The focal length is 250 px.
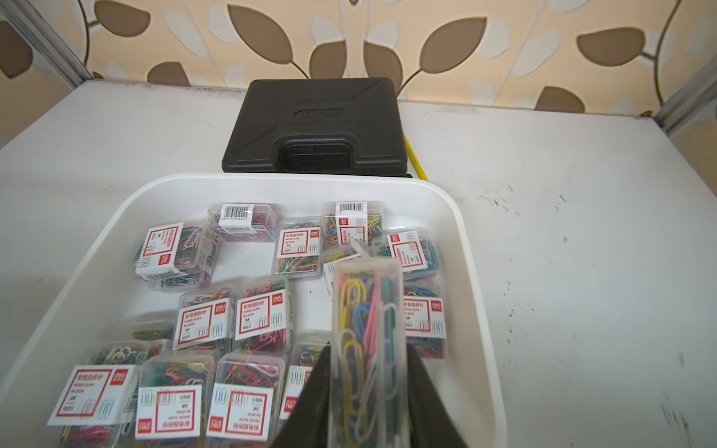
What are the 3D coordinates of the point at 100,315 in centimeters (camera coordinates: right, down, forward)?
(-24.6, 8.3, 23.4)

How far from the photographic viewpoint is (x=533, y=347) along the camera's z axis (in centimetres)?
25.7

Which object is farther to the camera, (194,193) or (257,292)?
(194,193)

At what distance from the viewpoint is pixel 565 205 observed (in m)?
0.355

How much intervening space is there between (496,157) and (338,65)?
1.056ft

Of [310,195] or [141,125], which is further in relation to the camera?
[141,125]

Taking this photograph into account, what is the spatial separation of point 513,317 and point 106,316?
408 mm

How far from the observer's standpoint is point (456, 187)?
0.370 meters

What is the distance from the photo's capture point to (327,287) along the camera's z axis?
26.7 centimetres

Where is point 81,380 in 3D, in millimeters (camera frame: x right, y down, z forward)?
(-223, 118, 197)

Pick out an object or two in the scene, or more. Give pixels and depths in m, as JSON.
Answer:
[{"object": "desk", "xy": [582, 272], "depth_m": 0.300}]

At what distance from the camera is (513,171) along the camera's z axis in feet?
1.277

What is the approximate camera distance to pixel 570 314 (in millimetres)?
274

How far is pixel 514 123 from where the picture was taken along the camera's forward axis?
449 millimetres

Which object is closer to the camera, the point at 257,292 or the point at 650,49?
the point at 257,292

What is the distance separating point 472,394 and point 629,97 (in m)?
0.589

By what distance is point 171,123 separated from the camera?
460mm

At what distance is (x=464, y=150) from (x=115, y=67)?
71.0 cm
